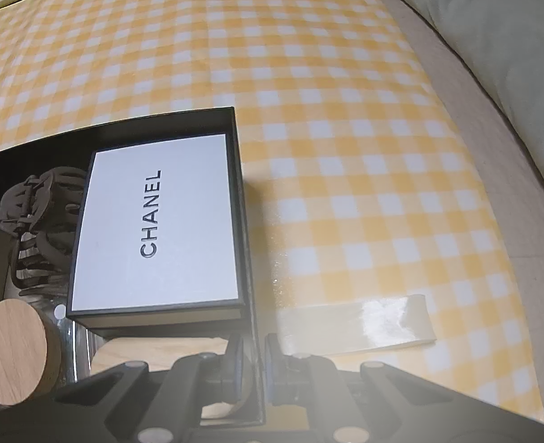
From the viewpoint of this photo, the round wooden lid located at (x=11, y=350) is 0.140 metres away.
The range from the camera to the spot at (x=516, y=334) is 0.199 metres.
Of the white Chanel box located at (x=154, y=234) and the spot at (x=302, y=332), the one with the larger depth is the spot at (x=302, y=332).
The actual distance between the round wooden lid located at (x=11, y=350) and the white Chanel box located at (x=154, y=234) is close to 0.117 metres.
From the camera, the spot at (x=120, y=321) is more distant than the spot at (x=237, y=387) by 0.067 metres.
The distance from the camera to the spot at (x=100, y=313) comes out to 0.145 metres.
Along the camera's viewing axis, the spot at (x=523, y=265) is 0.233 metres out.
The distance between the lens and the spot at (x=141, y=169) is 0.189 metres.
